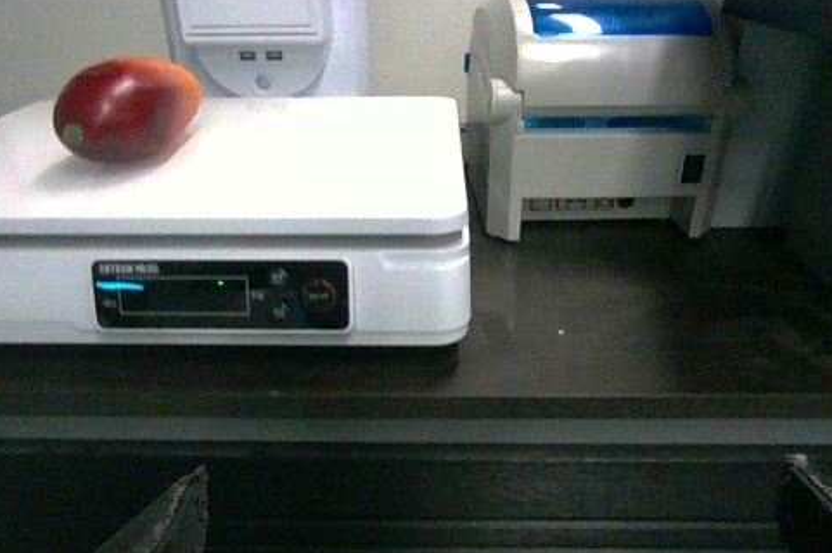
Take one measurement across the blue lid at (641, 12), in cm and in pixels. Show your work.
Physical size ≈ 12.0 cm
Edges: (531, 12), (706, 12)
Size in the image = 706 - 531 = 175 px
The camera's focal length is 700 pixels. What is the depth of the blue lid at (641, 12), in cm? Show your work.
Distance = focal length * physical size / size in the image = 700 * 12.0 / 175 = 48.0 cm
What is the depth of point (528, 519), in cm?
39.9
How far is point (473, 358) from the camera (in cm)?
38.8
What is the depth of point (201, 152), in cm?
43.6
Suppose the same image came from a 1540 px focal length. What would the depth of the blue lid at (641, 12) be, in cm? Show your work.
Distance = focal length * physical size / size in the image = 1540 * 12.0 / 175 = 105.6 cm
